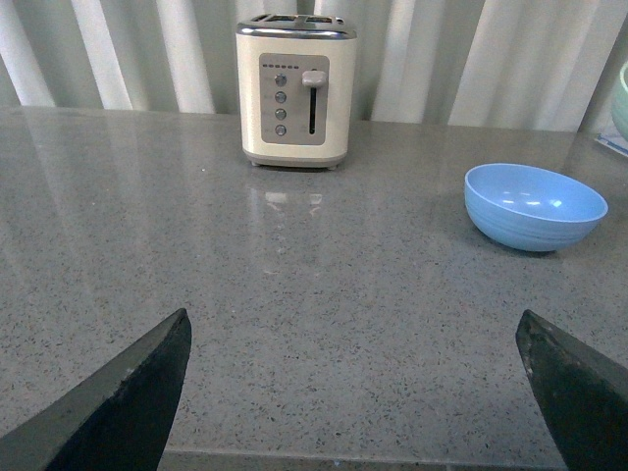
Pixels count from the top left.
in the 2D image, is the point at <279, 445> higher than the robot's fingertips No
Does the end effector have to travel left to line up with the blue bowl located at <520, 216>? No
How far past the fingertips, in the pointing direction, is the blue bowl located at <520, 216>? 237 mm
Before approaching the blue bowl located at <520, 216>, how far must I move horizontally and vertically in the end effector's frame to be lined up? 178 mm right, then 86 mm down
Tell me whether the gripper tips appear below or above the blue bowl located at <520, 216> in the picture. Below
